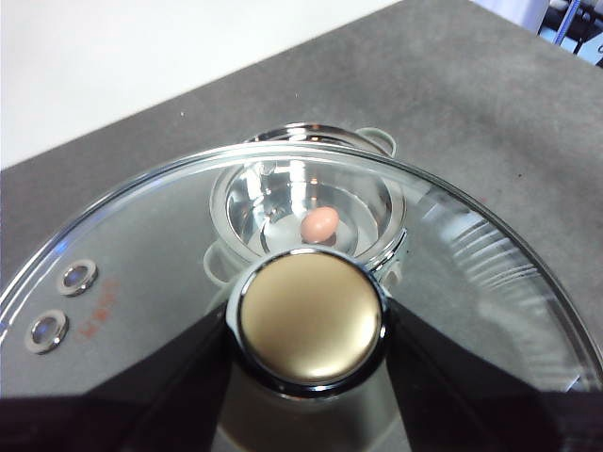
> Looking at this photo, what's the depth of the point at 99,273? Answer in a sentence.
From the viewpoint of this photo, the point at 99,273 is 9.4 in away.
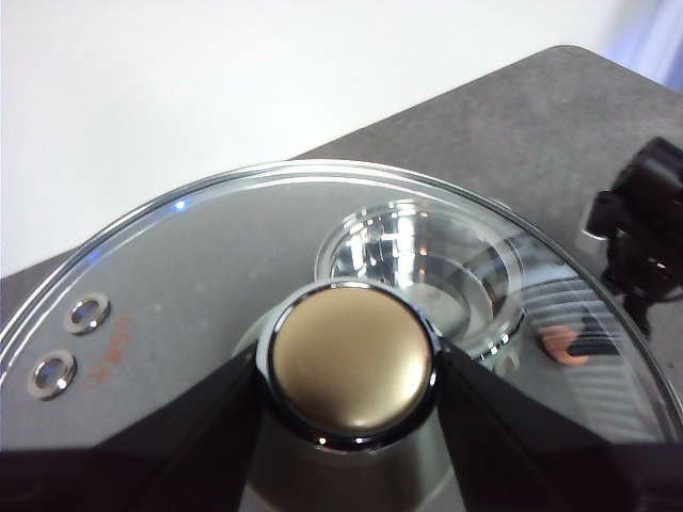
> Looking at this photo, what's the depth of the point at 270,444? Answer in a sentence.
From the viewpoint of this photo, the point at 270,444 is 4.5 in away.
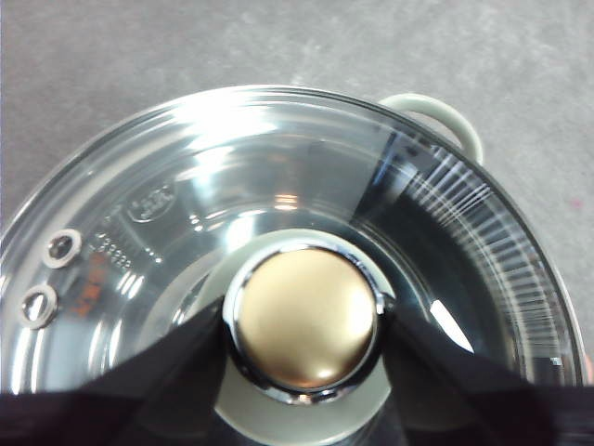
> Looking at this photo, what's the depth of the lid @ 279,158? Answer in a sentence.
From the viewpoint of this photo, the lid @ 279,158 is 8.7 in away.
